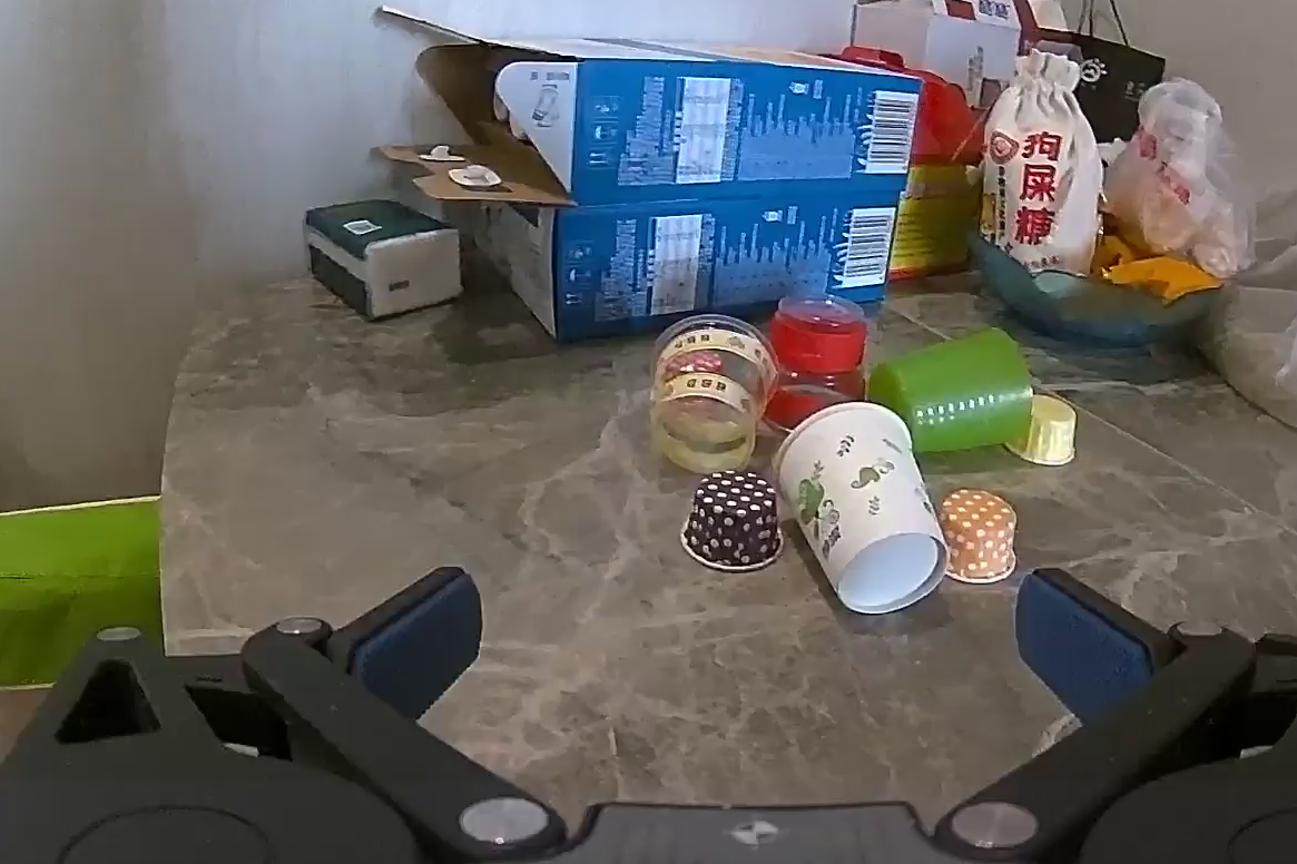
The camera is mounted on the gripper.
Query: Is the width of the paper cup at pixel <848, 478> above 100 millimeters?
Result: no
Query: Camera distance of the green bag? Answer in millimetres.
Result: roughly 351 millimeters
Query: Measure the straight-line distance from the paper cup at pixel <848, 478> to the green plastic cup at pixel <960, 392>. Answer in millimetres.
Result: roughly 141 millimeters
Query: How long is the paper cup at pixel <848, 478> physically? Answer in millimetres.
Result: roughly 100 millimeters
